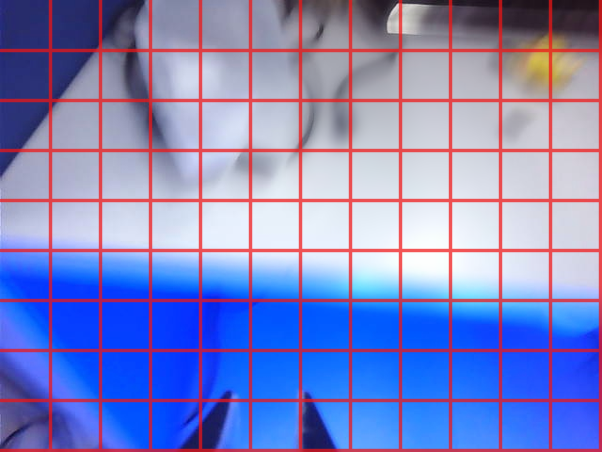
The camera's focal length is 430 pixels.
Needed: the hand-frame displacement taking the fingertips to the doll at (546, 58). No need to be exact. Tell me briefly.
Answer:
Should be 21 centimeters right, 3 centimeters up and 34 centimeters forward.
